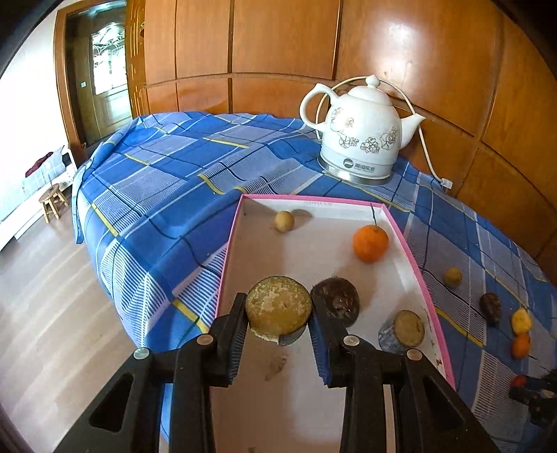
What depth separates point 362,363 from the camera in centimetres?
6.1

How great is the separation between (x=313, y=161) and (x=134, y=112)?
8.420 feet

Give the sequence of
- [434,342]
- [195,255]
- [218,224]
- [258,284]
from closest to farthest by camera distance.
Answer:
[258,284], [434,342], [195,255], [218,224]

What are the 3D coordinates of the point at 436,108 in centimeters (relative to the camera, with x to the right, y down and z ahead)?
(36.4, -30.5, 31.1)

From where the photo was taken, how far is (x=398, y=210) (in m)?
0.300

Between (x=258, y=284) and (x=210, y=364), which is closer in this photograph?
(x=210, y=364)

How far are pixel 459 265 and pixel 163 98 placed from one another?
1312mm

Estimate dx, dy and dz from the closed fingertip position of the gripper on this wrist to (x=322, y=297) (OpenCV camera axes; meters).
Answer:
(0.037, 0.009, 0.037)

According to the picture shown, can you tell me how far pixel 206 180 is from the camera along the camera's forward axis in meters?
0.308

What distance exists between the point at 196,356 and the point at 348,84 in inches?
23.51

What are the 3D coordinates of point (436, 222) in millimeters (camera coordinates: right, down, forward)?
(273, -36, 292)

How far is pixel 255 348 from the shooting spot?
157mm

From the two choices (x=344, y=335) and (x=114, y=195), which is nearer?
(x=344, y=335)

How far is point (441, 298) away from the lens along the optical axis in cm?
19.3

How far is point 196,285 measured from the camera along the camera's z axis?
0.196m

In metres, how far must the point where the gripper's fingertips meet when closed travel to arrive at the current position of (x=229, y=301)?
0.059

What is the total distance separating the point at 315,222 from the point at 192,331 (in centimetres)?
18.7

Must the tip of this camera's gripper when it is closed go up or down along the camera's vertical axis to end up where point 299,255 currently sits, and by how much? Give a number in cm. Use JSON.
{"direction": "up", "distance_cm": 2.1}

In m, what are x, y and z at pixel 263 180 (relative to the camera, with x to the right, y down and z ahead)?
(-0.020, -0.093, 0.308)

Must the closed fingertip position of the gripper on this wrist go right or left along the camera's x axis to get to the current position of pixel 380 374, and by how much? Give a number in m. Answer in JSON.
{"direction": "right", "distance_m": 0.034}

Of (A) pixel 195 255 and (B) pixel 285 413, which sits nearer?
(B) pixel 285 413

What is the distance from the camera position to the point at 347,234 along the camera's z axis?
25.3 centimetres

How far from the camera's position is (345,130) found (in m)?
0.306

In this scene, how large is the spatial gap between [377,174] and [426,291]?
24.4 cm

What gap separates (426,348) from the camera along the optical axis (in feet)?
0.473

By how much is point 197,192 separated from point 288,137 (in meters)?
0.268

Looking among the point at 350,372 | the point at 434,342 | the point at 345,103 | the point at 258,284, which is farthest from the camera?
the point at 345,103
